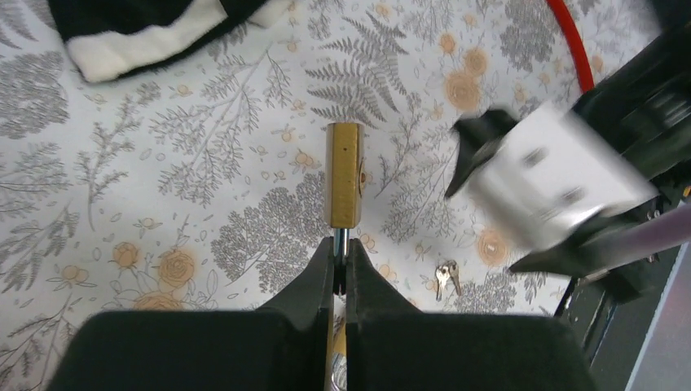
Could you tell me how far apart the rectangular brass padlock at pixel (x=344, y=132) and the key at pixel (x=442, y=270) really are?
The distance is about 11.2 inches.
